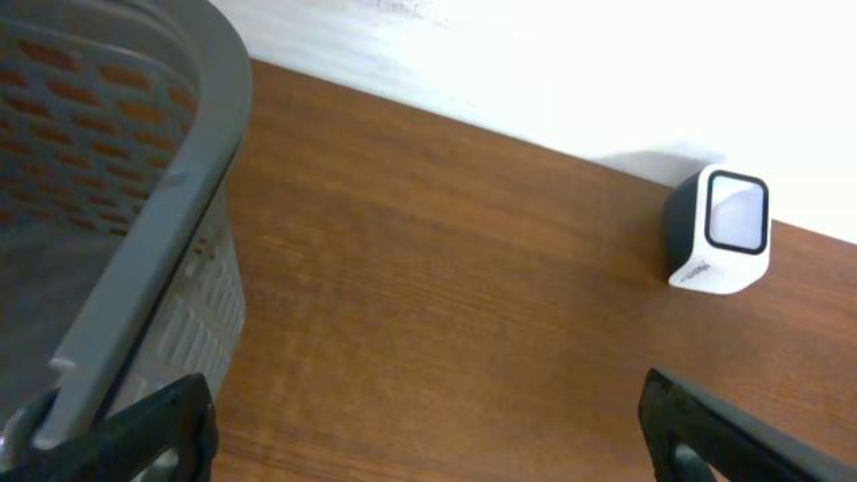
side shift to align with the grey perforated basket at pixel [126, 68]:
Left: 15.3 centimetres.
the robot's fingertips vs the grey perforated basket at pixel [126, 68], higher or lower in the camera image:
Lower.
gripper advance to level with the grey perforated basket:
16.3 centimetres.
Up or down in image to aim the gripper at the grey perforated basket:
Up.
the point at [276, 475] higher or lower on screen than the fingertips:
Lower.
